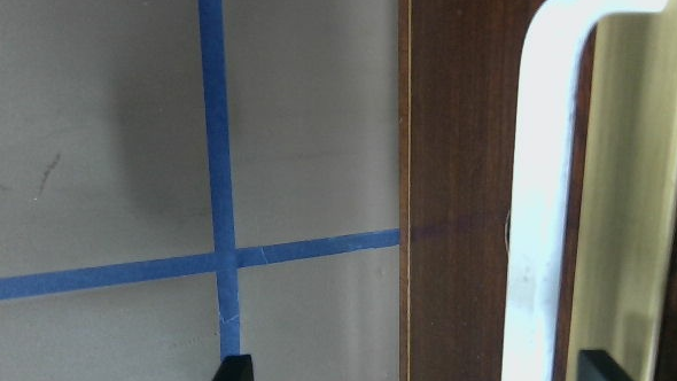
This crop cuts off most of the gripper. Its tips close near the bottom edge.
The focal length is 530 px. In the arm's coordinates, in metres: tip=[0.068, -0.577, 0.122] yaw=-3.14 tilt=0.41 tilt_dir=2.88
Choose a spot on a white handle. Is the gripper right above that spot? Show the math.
White handle: at (546, 183)
Spot straight below the gripper: (298, 235)
Offset right in the image ~ 0.022 m
Offset up in the image ~ 0.060 m
Image right, in the arm's axes = (cos(yaw), sin(yaw)) = (cos(-3.14), sin(-3.14)) = (-1.000, -0.002)
Image up, in the arm's axes = (-sin(yaw), cos(yaw)) = (0.002, -1.000)
Move = offset right * image right + offset up * image up = 0.022 * (-1.000, -0.002) + 0.060 * (0.002, -1.000) = (-0.022, -0.060) m
Target = tip + move = (0.068, -0.577) + (-0.022, -0.060) = (0.046, -0.637) m
Distance to move = sqrt((-0.022)**2 + (-0.060)**2) = 0.064 m
Lined up (within 0.02 m)? 0.064 >= 0.02, so no
